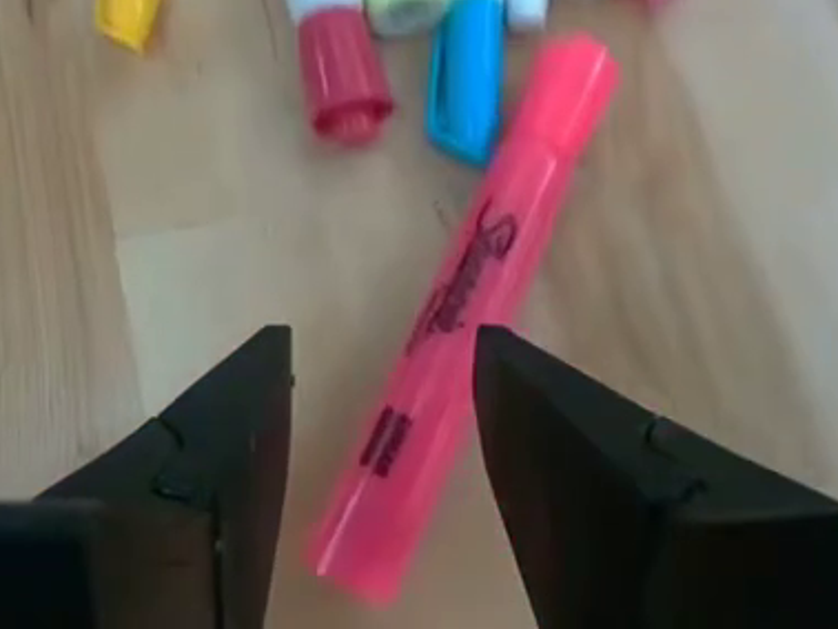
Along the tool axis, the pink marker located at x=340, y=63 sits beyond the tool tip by 0.06 m.
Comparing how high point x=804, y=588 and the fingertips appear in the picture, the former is lower.
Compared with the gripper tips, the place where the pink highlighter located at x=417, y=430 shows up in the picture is lower.
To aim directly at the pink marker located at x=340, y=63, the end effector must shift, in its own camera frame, up.
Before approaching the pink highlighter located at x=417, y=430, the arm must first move 0.01 m right and 0.02 m down.
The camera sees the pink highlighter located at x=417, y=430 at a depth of 0.13 m.
